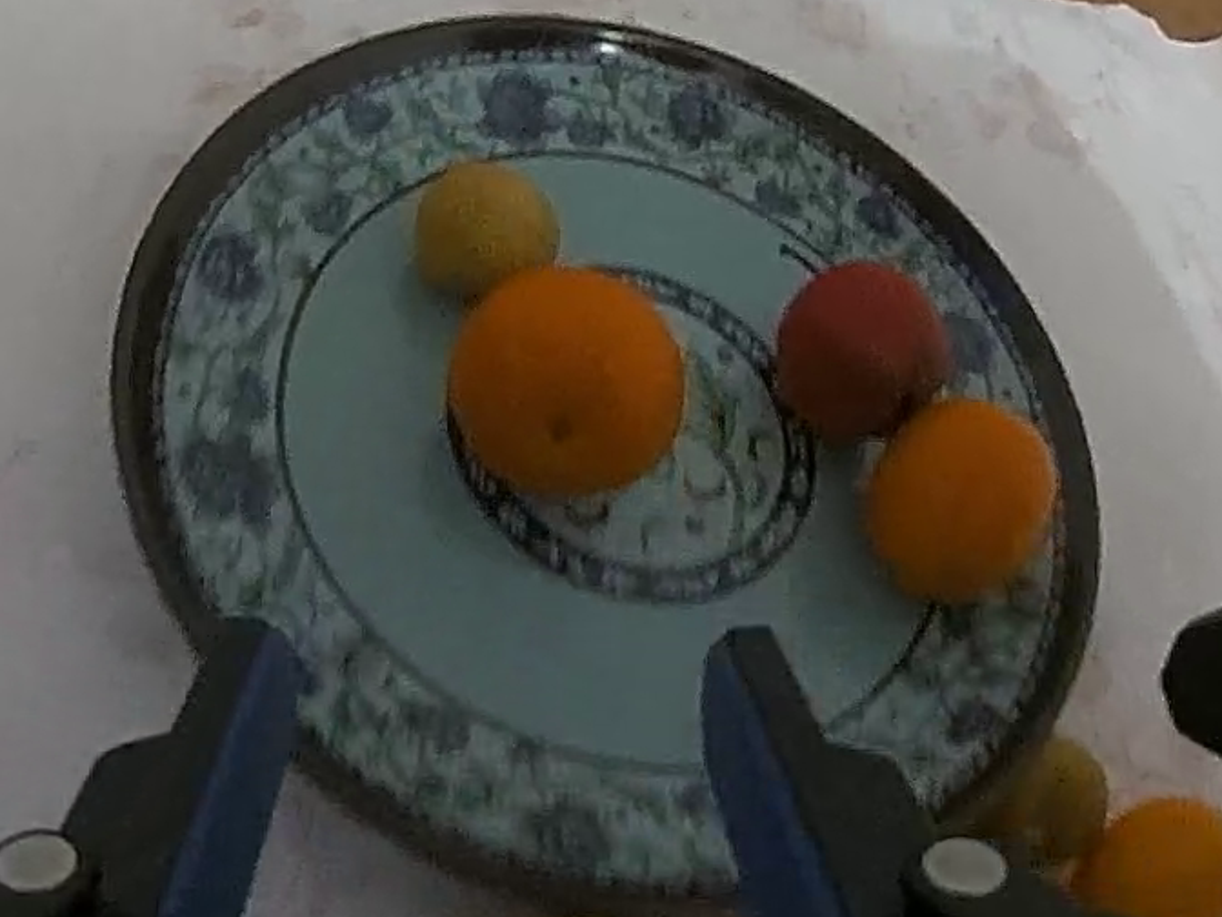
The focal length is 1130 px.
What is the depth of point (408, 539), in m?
0.173
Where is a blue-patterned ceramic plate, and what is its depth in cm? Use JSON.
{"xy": [499, 652], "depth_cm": 16.5}
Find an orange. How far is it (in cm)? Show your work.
Location: (570, 373)
Edges: (448, 382), (684, 382)
Apparent size = 684 - 448 = 236 px
Real size ≈ 3.5 cm
Distance from the camera = focal length × real size / apparent size = 1130 × 3.5 / 236 = 16.8 cm
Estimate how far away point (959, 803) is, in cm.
15.1
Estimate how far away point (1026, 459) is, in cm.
17.0
